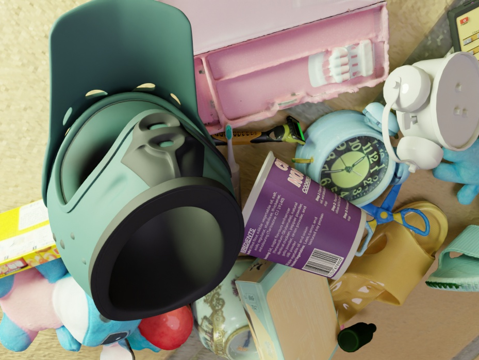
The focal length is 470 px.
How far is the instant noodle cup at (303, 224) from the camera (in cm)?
52.9
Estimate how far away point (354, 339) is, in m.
0.68
